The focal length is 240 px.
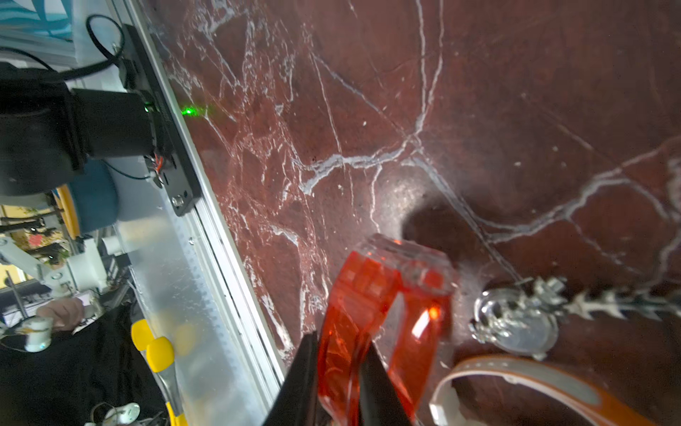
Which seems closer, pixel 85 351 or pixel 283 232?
pixel 283 232

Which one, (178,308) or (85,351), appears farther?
(85,351)

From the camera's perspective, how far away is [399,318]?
13.3 centimetres

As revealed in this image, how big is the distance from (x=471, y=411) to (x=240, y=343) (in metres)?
0.248

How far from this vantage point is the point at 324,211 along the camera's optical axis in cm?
15.3

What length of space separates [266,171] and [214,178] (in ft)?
0.283

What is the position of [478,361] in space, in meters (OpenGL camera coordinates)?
(0.066, -0.064, -0.109)

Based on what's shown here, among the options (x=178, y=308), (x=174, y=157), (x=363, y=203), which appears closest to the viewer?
(x=363, y=203)

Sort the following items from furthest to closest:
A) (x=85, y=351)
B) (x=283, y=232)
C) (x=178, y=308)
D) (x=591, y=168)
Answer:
(x=85, y=351) → (x=178, y=308) → (x=283, y=232) → (x=591, y=168)

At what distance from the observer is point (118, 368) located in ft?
2.578

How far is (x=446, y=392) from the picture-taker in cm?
11.8

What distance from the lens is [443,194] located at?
105 mm

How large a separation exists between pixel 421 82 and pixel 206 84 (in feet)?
0.613

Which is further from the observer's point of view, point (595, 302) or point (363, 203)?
point (363, 203)

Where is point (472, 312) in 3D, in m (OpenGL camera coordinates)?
(0.063, -0.044, -0.109)

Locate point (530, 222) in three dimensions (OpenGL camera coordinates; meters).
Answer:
(0.073, -0.004, -0.088)

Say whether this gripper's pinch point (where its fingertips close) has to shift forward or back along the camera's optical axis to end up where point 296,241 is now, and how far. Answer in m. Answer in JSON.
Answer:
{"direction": "forward", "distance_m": 0.083}

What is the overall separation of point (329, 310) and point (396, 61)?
0.100 metres

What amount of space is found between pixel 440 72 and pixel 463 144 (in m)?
0.028

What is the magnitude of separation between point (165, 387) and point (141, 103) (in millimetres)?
561

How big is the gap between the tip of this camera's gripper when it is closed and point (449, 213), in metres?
0.071

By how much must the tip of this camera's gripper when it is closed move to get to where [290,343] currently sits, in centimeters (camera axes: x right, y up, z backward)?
(-4.1, -6.4, -12.4)

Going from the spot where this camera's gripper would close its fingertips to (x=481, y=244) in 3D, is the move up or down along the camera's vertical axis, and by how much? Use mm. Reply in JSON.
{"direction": "up", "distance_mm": 37}

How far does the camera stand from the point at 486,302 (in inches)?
3.94

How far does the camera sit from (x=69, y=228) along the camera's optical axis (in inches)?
18.65

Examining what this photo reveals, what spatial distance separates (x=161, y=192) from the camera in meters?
0.333

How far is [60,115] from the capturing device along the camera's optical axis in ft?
0.654
